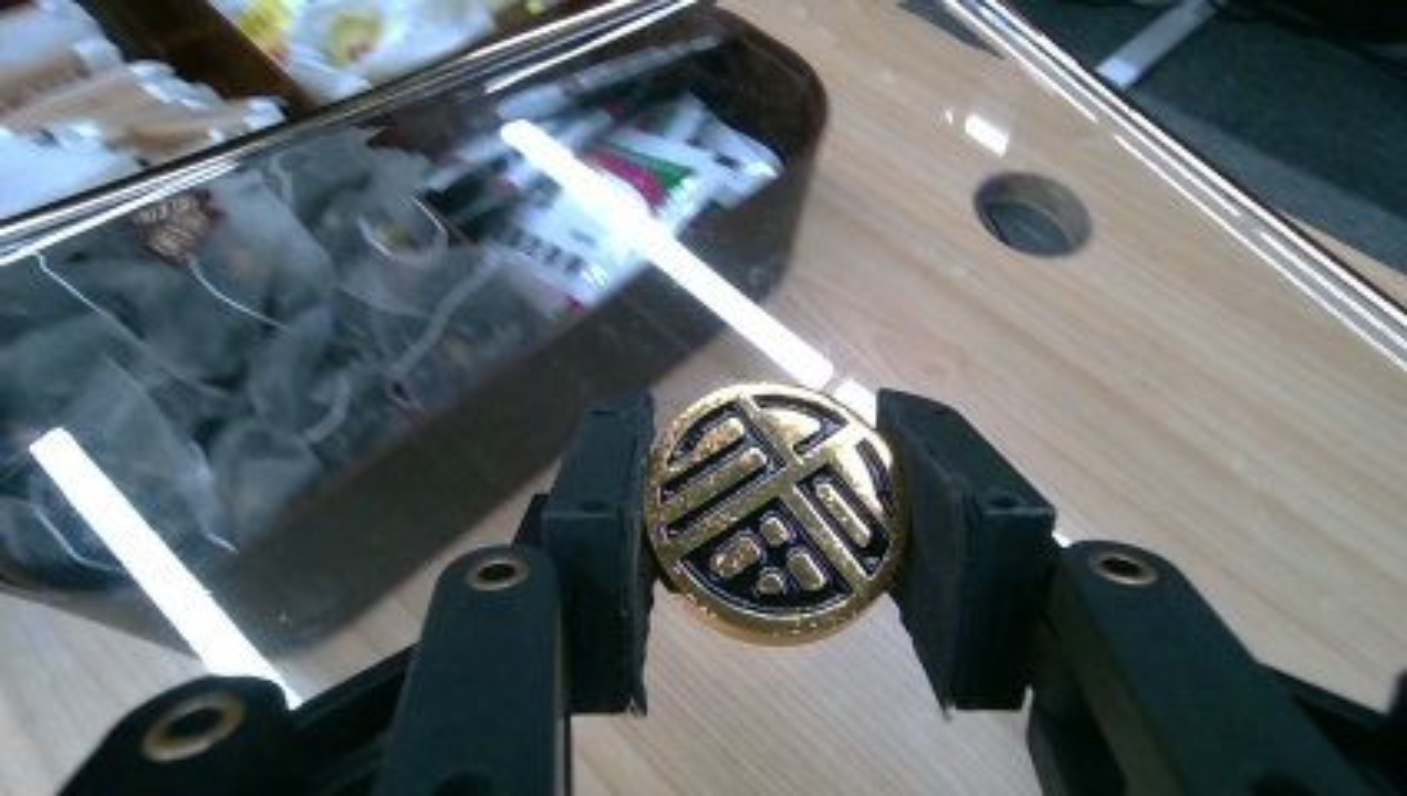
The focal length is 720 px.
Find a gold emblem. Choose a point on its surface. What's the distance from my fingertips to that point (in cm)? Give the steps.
Where the fingertips would meet: pixel (759, 439), depth ≈ 11.2 cm
Gold emblem: pixel (774, 502), depth ≈ 8.7 cm
Forward = object depth - fingertip depth = 8.7 - 11.2 = -2.5 cm
Right of the fingertips ≈ 0.0 cm
Down from the fingertips ≈ 0.6 cm
Total distance = √(forward² + right² + down²) = √((-2.5)² + 0.0² + 0.6²) = 2.6 cm
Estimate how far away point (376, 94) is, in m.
0.241
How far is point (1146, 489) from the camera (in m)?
0.239
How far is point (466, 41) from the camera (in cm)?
25.6
